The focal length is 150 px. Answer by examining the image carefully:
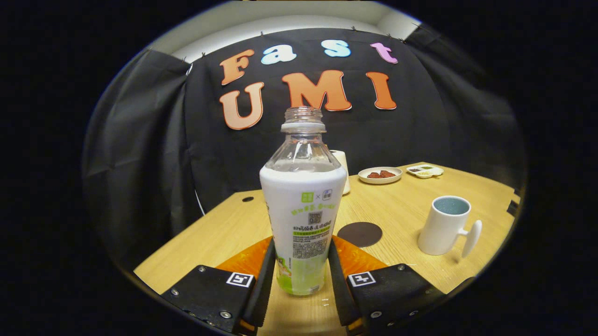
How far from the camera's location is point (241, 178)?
0.830m

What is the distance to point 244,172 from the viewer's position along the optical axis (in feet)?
2.685

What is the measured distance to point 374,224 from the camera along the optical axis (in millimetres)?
275

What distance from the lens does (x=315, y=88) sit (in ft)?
2.206

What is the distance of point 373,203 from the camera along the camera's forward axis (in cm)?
37.9

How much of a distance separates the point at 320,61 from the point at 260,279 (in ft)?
3.229

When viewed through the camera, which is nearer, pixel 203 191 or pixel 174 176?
pixel 174 176

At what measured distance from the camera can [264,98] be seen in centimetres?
70.0

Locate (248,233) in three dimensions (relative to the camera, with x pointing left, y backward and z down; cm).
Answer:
(13.0, -32.7, 16.3)

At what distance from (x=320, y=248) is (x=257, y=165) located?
0.755 m

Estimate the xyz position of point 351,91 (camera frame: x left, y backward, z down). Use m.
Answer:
(-0.260, -0.668, -0.504)

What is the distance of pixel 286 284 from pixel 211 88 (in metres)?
1.102

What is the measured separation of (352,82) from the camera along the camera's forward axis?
65.4cm

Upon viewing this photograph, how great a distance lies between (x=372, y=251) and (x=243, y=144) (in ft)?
2.594

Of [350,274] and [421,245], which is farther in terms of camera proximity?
[421,245]

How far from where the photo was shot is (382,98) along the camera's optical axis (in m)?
0.670

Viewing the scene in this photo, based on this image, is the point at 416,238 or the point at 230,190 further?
the point at 230,190
